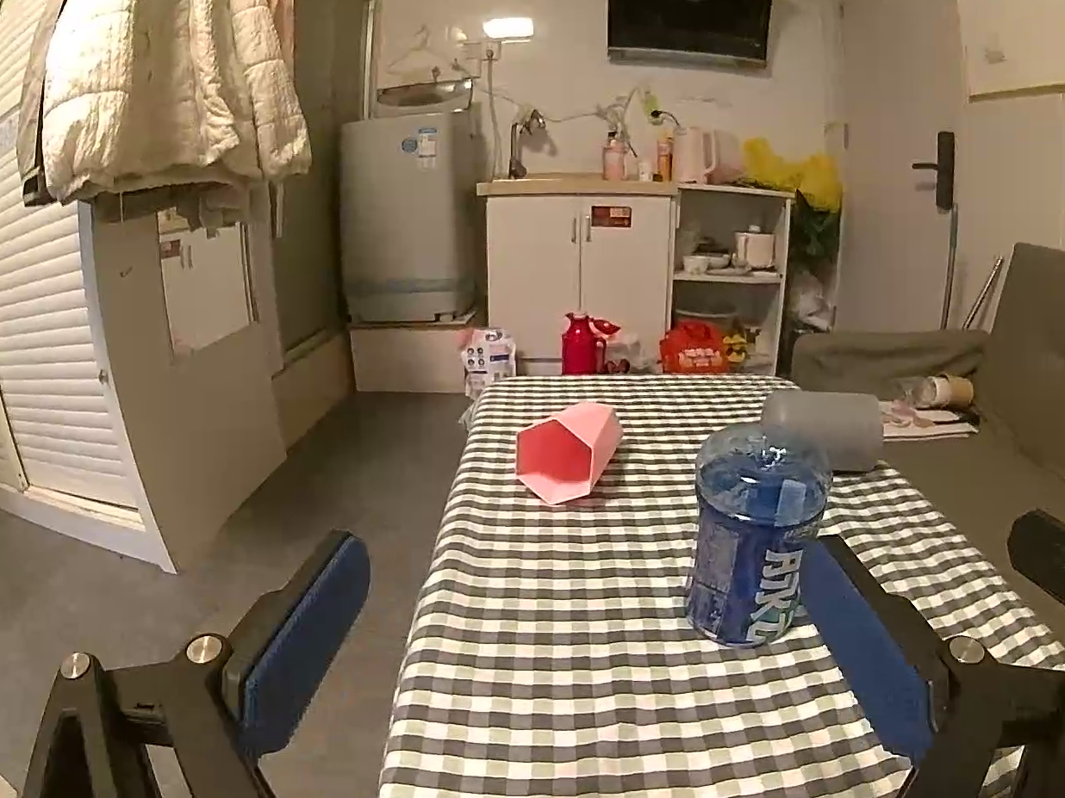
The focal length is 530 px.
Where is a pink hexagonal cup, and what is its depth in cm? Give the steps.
Pixel: (569, 450)
Endpoints: (552, 414), (589, 495)
Size in pixels = sqrt((589 - 552)^2 + (495 - 414)^2) = 89 px
Real size: about 7.0 cm
Depth = focal length * real size / size in pixels = 530 * 7.0 / 89 = 41.7 cm
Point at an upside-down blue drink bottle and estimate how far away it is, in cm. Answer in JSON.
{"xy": [754, 535], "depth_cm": 23.5}
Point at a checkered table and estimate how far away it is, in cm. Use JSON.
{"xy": [603, 702], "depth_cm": 22.9}
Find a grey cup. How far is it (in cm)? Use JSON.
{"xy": [825, 427], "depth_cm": 41.9}
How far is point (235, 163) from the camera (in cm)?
84.1
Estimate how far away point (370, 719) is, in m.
0.683
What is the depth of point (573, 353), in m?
1.745
